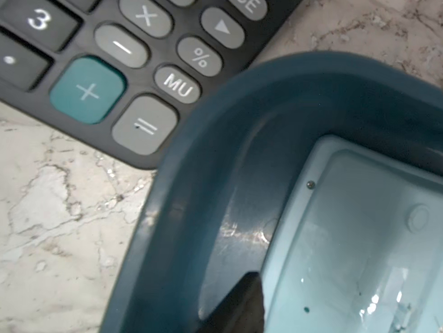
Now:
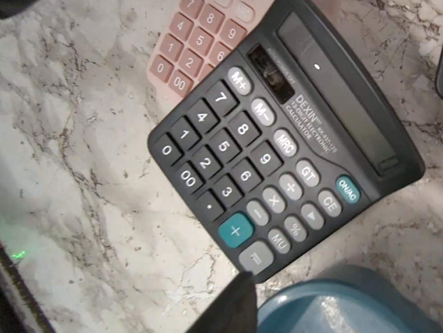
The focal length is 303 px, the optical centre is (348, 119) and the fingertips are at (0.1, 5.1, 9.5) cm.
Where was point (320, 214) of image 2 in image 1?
[234, 21]
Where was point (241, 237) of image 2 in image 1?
[103, 101]
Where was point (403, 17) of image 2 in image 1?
out of view
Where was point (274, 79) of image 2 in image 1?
out of view
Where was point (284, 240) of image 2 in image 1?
[186, 81]
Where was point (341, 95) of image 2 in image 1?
out of view
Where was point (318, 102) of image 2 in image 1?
out of view
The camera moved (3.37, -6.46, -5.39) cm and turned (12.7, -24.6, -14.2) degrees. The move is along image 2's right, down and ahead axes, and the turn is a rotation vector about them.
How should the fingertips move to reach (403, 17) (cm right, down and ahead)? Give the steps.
Same point in image 1: out of view, so can't triangulate
Depth by eye ≈ 21.2 cm
Right of the camera ≈ 3.9 cm
Down from the camera ≈ -6.6 cm
From the fingertips = (right, down, depth) - fingertips = (3.9, -6.6, 21.2) - (0.1, 5.1, 9.5) = (3.8, -11.7, 11.7) cm
Between the fingers? no
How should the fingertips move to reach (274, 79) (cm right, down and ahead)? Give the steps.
Same point in image 1: out of view, so can't triangulate
Depth by eye ≈ 17.6 cm
Right of the camera = (x - centre x) · depth / focal length = (274 - 348) · 17.6 / 303 = -4.3 cm
Down from the camera = (y - centre y) · depth / focal length = (79 - 119) · 17.6 / 303 = -2.3 cm
From the fingertips = (right, down, depth) - fingertips = (-4.3, -2.3, 17.6) - (0.1, 5.1, 9.5) = (-4.4, -7.4, 8.1) cm
Between the fingers? no
